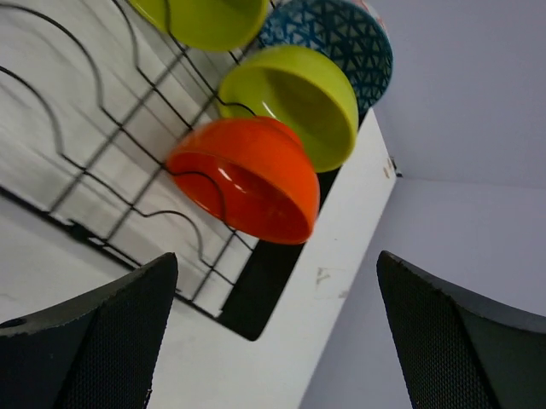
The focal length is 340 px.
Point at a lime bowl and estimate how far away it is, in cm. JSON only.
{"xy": [295, 97], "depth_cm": 27.5}
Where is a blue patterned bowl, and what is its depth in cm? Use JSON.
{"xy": [342, 38], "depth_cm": 30.2}
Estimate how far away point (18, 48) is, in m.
0.169
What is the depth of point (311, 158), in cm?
28.1
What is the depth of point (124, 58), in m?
0.208
